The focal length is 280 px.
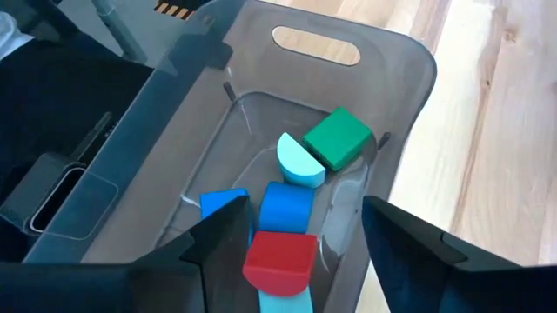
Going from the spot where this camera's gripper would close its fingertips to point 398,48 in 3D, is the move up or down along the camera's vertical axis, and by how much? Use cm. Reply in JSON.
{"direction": "up", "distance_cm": 7.6}

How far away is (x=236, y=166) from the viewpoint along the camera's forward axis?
0.692ft

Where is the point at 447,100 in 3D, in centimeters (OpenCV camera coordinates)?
(13.1, -4.5, 21.9)

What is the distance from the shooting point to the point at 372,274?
0.177 m

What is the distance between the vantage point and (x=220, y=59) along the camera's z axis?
9.83 inches

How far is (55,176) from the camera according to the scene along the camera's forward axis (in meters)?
0.164

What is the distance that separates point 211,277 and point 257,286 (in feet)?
0.322

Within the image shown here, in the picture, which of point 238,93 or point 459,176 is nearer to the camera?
point 459,176

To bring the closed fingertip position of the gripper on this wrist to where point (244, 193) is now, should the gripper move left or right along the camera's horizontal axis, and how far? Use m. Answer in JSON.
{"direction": "left", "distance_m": 0.033}

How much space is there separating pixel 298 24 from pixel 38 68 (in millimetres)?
583

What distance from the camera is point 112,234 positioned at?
0.649 feet

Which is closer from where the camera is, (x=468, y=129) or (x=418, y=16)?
(x=468, y=129)

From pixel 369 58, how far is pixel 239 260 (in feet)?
0.437

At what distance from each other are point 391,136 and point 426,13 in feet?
0.438

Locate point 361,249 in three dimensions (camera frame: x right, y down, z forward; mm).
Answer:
(52, 60, 182)

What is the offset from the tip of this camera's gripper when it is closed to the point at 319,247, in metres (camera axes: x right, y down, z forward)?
(0.015, 0.040, 0.076)

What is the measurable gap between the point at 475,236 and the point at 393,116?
95 millimetres

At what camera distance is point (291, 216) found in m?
0.168

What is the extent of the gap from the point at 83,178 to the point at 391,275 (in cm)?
13.5

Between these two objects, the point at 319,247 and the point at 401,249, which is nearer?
the point at 401,249

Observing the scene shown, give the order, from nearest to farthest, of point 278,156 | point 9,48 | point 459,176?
point 278,156 < point 459,176 < point 9,48

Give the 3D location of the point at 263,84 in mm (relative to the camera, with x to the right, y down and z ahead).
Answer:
(-14, -61, 234)

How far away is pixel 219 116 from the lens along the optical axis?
0.227m

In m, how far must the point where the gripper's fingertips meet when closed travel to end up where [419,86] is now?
0.092

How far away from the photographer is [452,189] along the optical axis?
0.193 m

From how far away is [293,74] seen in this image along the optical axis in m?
0.207

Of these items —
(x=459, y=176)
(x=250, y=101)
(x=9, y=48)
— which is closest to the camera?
(x=459, y=176)
